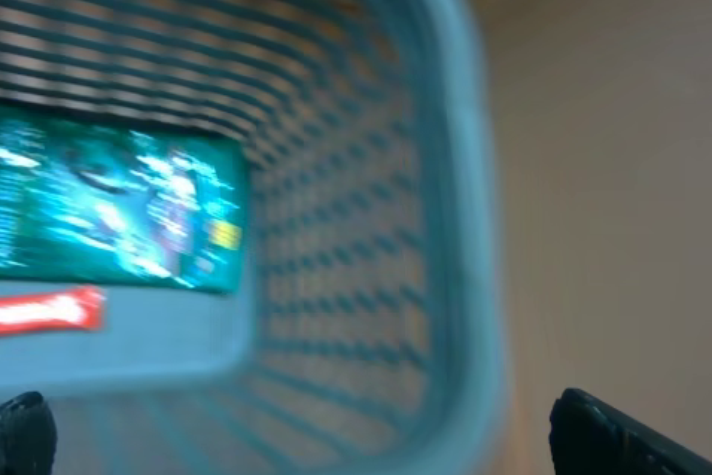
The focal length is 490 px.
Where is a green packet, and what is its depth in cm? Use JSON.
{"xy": [37, 195], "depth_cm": 37.2}
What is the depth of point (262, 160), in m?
0.43
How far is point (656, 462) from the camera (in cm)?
6.9
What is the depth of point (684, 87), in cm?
47.3
